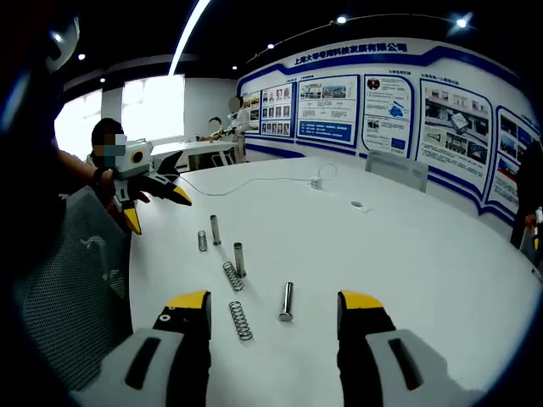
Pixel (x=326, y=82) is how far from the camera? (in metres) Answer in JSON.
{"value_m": 2.13}
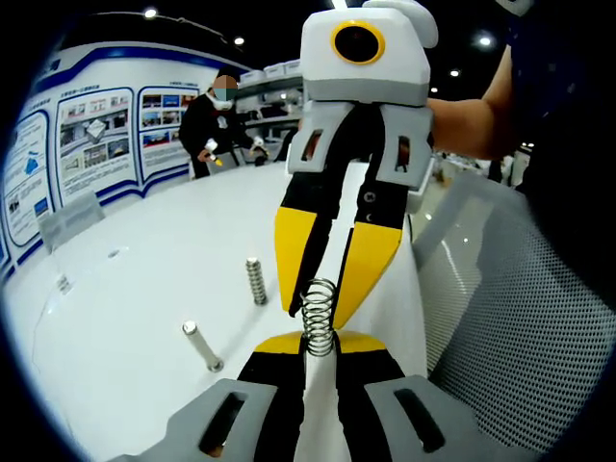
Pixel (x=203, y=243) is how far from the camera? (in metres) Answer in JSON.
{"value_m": 0.36}
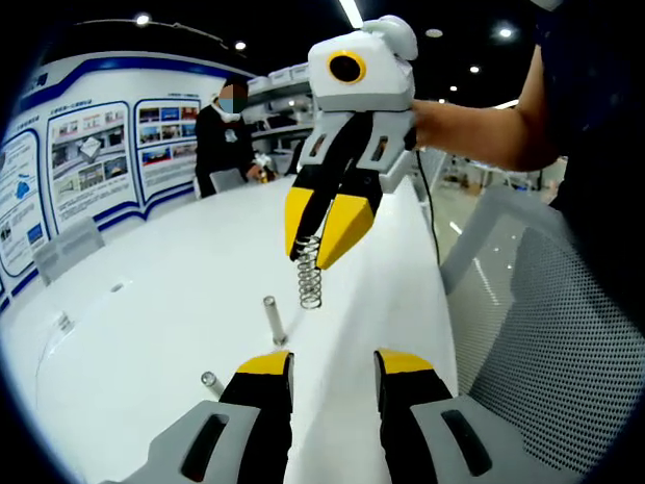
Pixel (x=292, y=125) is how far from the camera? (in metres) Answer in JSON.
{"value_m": 2.33}
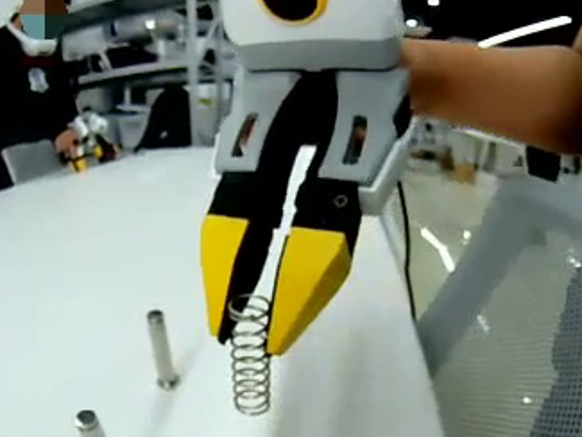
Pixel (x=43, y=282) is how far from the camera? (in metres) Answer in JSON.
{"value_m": 0.39}
